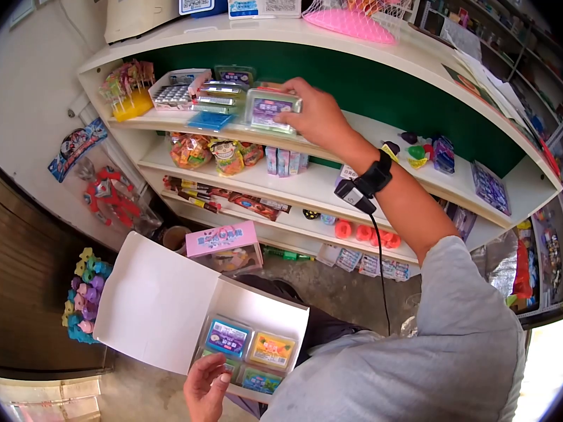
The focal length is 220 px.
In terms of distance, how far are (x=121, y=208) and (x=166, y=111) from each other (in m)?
0.466

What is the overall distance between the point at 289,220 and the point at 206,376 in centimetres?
58.8

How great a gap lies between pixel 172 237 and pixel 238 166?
1.733 feet

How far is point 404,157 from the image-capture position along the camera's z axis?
381mm

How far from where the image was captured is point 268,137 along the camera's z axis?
38.6 cm

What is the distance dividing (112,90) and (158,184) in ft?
1.698

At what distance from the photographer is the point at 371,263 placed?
92.1cm

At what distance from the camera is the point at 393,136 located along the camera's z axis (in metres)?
0.414

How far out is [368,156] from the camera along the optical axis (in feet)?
0.949

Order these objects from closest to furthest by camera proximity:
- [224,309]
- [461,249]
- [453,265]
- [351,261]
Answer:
[453,265] < [461,249] < [224,309] < [351,261]

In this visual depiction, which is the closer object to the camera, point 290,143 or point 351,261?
point 290,143

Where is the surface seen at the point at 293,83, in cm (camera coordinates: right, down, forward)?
(2.1, -20.7, 30.9)

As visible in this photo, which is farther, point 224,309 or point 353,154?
point 224,309

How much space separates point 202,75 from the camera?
0.397 metres

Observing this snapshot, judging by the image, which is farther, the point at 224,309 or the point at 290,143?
the point at 224,309

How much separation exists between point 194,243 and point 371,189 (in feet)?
1.987

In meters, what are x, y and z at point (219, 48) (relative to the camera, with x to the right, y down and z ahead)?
(-0.178, -0.485, 0.493)

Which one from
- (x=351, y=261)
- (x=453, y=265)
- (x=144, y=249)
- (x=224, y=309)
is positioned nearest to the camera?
(x=453, y=265)

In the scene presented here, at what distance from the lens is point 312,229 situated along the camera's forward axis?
0.790 m

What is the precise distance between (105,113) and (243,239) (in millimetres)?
604

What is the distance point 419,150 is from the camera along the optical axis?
1.231 feet

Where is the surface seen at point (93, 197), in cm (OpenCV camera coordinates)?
(-64.0, -5.1, 53.4)

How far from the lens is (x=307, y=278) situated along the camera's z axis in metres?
1.016
